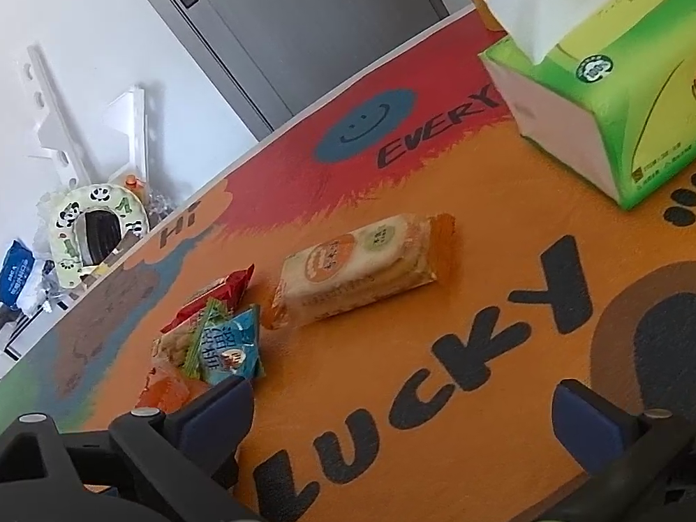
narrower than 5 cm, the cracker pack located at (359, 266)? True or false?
true
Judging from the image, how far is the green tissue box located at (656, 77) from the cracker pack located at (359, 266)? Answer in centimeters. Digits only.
15.1
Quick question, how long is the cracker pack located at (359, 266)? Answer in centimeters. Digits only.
9.5
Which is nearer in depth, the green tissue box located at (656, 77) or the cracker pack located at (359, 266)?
green tissue box
